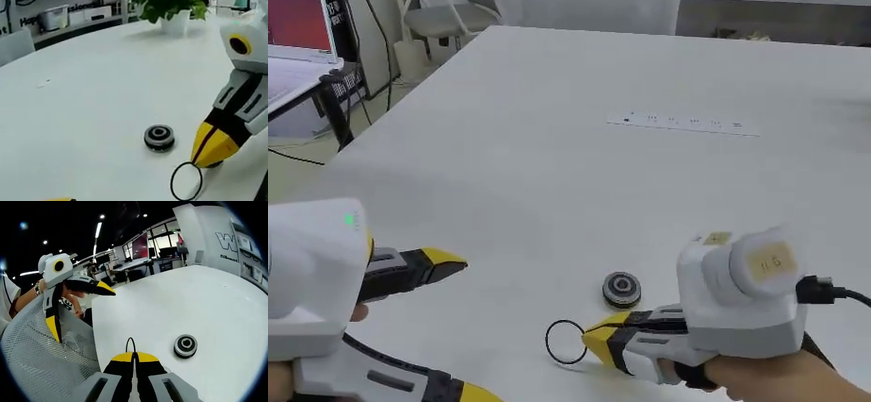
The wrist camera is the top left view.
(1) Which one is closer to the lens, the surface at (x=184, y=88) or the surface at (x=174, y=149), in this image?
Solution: Looks like the surface at (x=174, y=149).
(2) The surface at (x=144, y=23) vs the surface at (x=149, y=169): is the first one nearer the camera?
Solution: no
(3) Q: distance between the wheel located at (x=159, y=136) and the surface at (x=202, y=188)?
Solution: Looks like 93 mm.
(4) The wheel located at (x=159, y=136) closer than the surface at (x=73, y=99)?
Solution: yes
